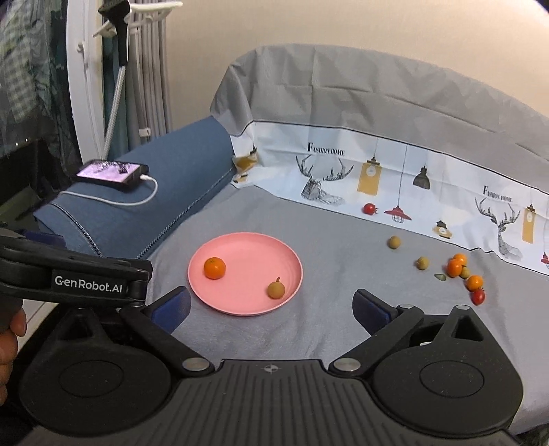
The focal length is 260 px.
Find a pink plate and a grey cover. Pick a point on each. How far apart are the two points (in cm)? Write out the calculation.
Pink plate: pixel (245, 278), depth ≈ 44.5 cm
Grey cover: pixel (336, 274), depth ≈ 47.0 cm
Difference across the image ≈ 16.8 cm
Depth difference = 47.0 - 44.5 = 2.5 cm
Total distance = √(difference across the image² + depth difference²) = √(16.8² + 2.5²) = 17.0 cm
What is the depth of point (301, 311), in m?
0.399
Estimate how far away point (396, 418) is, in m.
0.037
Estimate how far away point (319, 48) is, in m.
0.639
